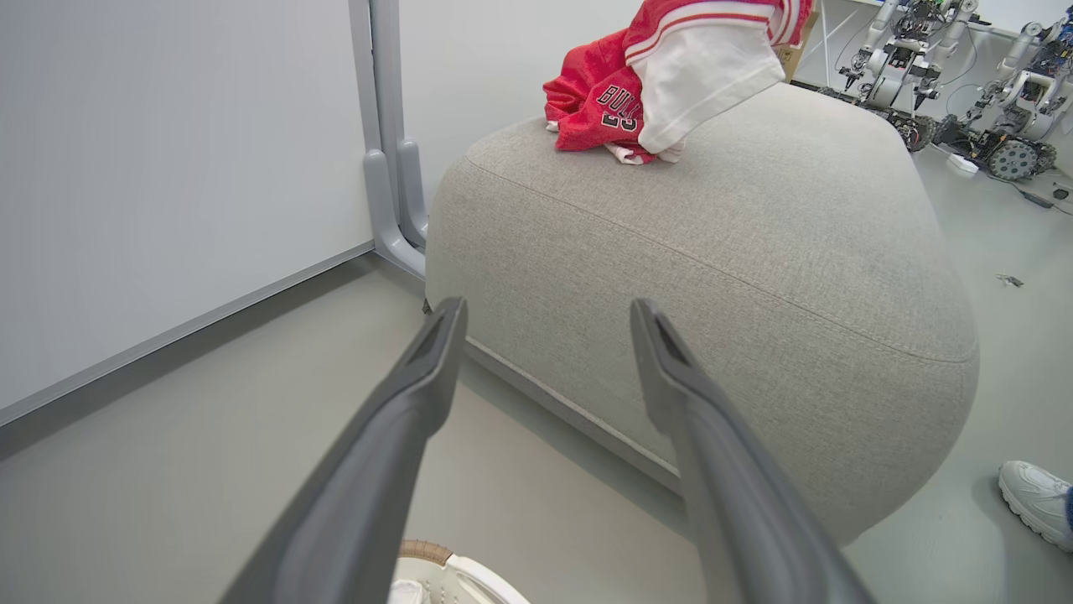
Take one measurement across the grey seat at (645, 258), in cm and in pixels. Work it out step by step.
Real span: about 51.8 cm
Endpoints: (436, 190), (979, 367)
Span in the image = sqrt((979 - 436)^2 + (367 - 190)^2) = 571 px
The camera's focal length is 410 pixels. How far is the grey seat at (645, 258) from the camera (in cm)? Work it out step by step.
Distance = focal length * real span / span in the image = 410 * 51.8 / 571 = 37.2 cm
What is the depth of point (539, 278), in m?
0.408
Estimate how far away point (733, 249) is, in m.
0.346
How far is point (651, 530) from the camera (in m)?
0.481
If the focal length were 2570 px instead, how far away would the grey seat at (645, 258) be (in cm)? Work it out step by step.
Distance = focal length * real span / span in the image = 2570 * 51.8 / 571 = 233.1 cm
